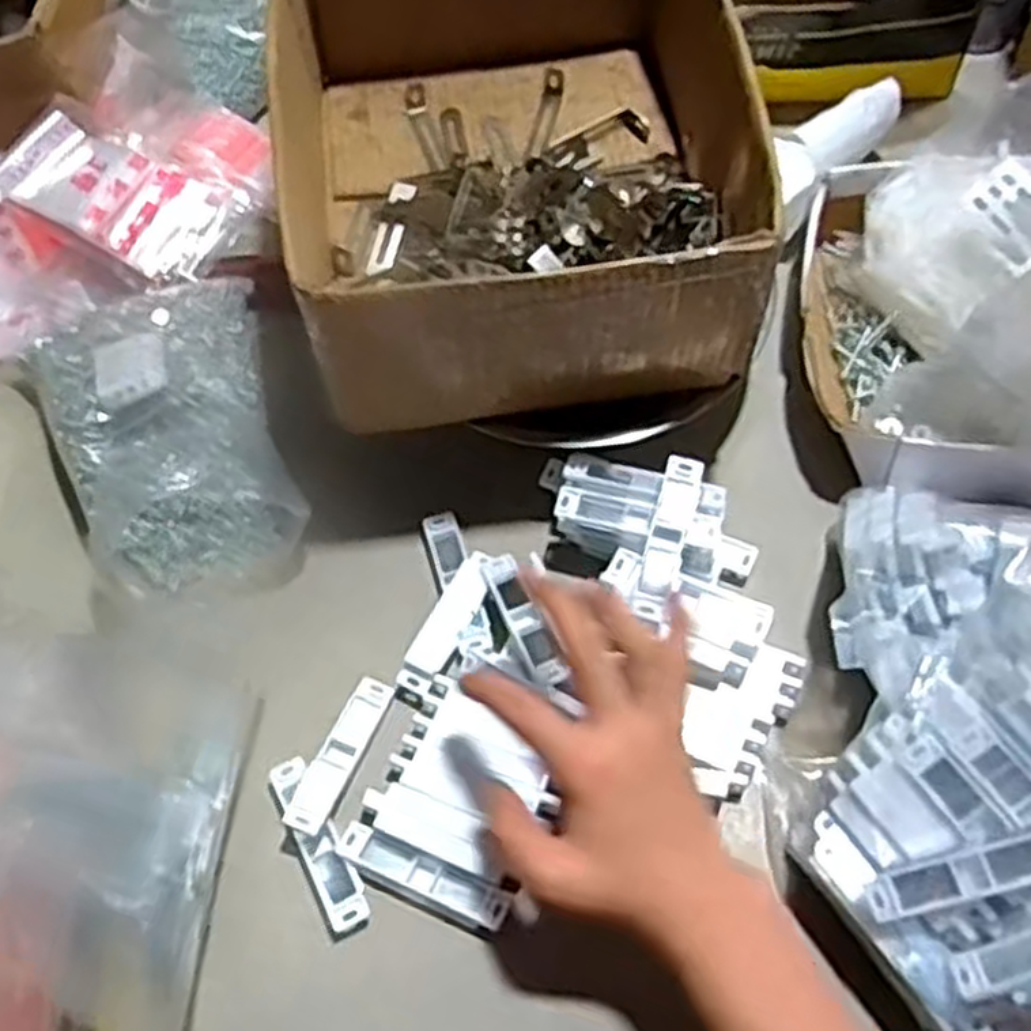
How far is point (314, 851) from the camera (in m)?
0.553
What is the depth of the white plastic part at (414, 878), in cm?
54.5
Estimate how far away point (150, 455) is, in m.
0.617
